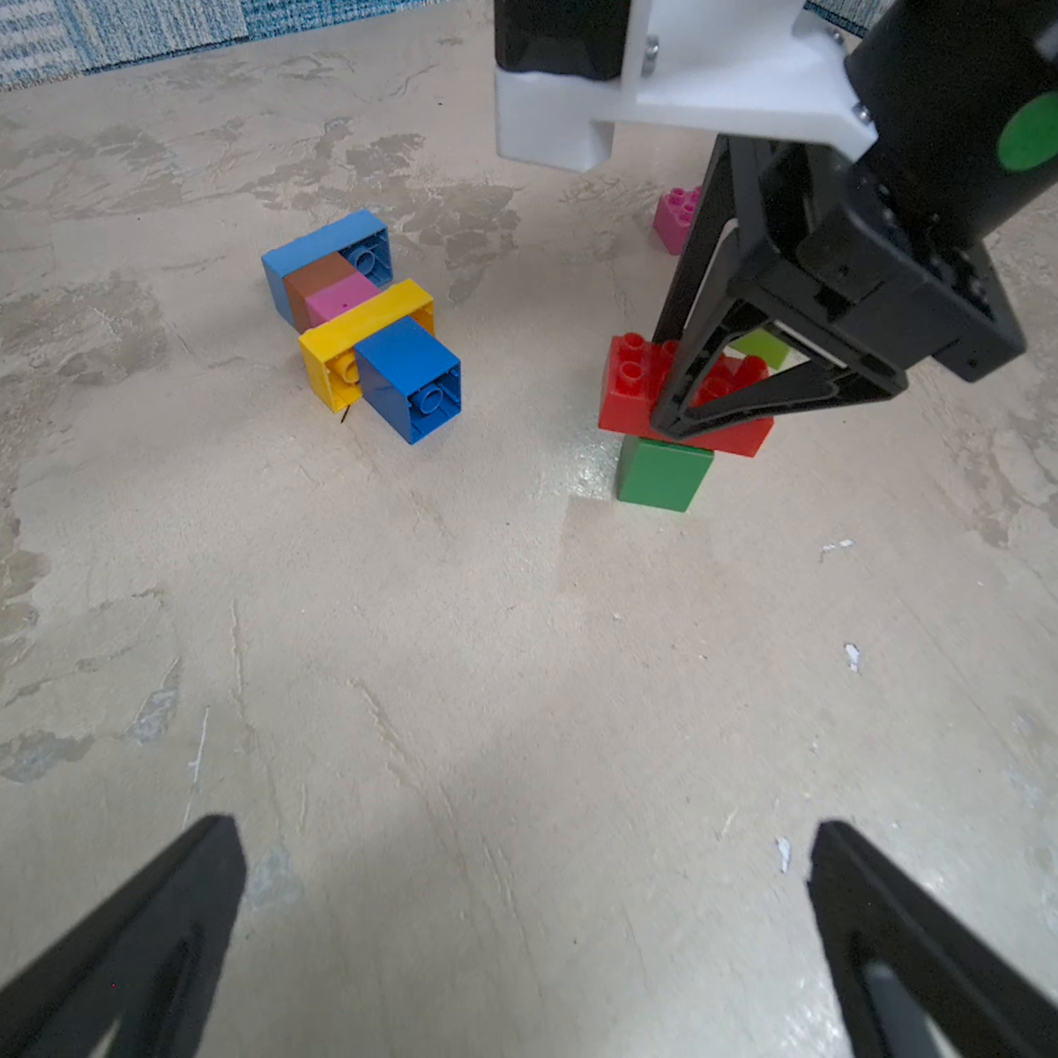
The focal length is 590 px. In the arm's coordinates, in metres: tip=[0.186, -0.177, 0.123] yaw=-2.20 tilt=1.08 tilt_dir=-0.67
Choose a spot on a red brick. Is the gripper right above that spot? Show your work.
Red brick: pixel (628, 376)
Spot straight below the gripper: (509, 899)
Gap right in the image ≈ 0.041 m
Gap up in the image ≈ 0.156 m
Image right, in the arm's axes = (cos(yaw), sin(yaw)) = (cos(-2.20), sin(-2.20)) = (-0.589, -0.808)
Image up, in the arm's axes = (-sin(yaw), cos(yaw)) = (0.808, -0.589)
Move = gap right × image right + gap up × image up = 0.041 × (-0.589, -0.808) + 0.156 × (0.808, -0.589) = (0.102, -0.125) m
Target = tip + move = (0.186, -0.177) + (0.102, -0.125) = (0.288, -0.302) m
Distance to move = √(0.102² + (-0.125)²) = 0.161 m
Lined up (within 0.02 m)? 0.161 ≥ 0.02, so no
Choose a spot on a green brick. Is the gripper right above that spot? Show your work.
Green brick: pixel (663, 473)
Spot straight below the gripper: (509, 899)
Gap right in the image ≈ 0.060 m
Gap up in the image ≈ 0.140 m
Image right, in the arm's axes = (cos(yaw), sin(yaw)) = (cos(-2.20), sin(-2.20)) = (-0.589, -0.808)
Image up, in the arm's axes = (-sin(yaw), cos(yaw)) = (0.808, -0.589)
Move = gap right × image right + gap up × image up = 0.060 × (-0.589, -0.808) + 0.140 × (0.808, -0.589) = (0.078, -0.131) m
Target = tip + move = (0.186, -0.177) + (0.078, -0.131) = (0.264, -0.308) m
Distance to move = √(0.078² + (-0.131)²) = 0.152 m
Lined up (within 0.02 m)? 0.152 ≥ 0.02, so no
